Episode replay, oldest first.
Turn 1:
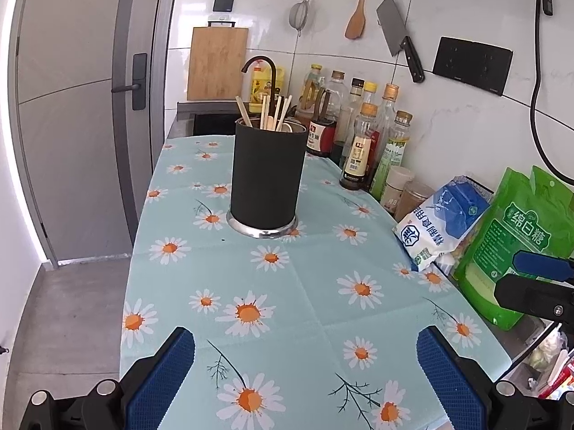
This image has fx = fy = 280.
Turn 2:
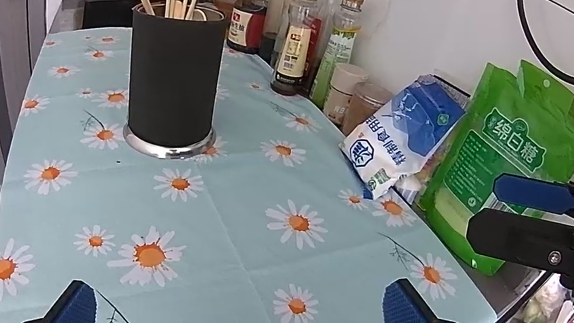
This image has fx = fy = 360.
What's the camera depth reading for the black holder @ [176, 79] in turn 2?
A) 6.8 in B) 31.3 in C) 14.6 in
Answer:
C)
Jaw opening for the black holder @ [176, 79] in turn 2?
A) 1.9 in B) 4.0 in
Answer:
B)
